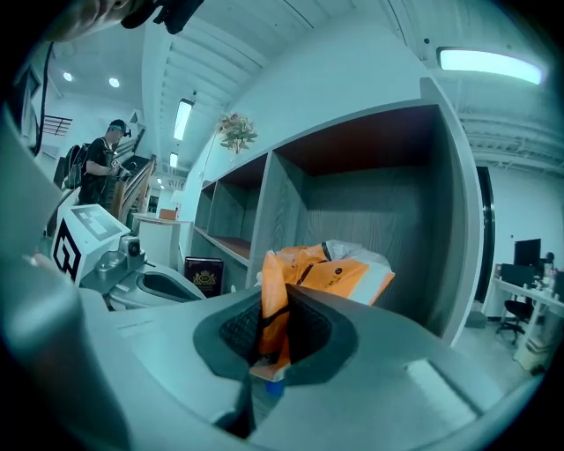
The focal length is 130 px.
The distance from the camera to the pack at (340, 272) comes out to eleven centimetres.
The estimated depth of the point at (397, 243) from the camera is eighteen centimetres.
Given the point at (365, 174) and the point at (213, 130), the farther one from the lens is the point at (213, 130).
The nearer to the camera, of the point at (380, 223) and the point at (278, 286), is the point at (278, 286).
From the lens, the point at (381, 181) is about twenty-one centimetres away.
